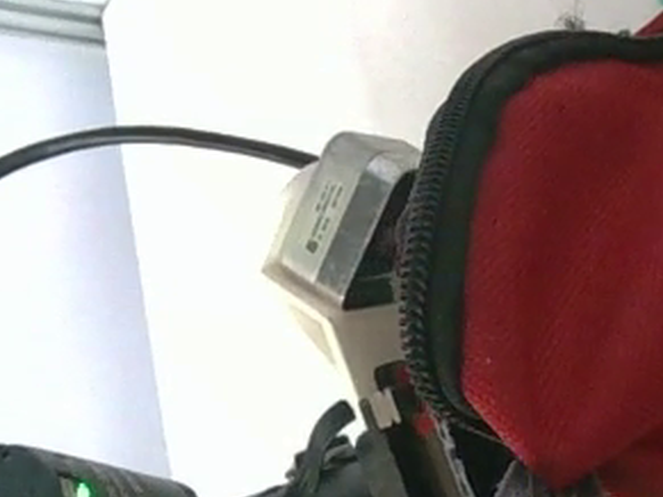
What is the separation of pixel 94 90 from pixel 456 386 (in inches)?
38.97

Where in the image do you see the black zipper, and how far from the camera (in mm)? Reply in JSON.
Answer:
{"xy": [429, 274], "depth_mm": 139}

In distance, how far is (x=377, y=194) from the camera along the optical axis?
0.257 metres

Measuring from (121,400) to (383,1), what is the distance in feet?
1.710

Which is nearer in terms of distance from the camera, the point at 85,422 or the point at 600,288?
the point at 600,288

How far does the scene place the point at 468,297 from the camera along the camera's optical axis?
136 mm

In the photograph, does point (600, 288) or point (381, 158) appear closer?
point (600, 288)

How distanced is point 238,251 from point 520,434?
0.668m

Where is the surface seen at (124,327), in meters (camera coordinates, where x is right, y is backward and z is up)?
(-0.191, -1.010, -0.078)

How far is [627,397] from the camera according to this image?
136 mm

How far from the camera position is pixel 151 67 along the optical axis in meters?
0.937

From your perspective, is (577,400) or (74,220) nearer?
(577,400)

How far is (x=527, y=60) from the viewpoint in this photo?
0.155 m

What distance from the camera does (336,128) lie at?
26.22 inches

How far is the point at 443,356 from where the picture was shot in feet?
0.445

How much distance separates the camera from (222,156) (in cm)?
81.1

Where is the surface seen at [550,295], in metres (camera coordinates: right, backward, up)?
(0.031, -0.138, -0.006)

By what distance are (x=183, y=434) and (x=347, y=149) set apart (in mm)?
661
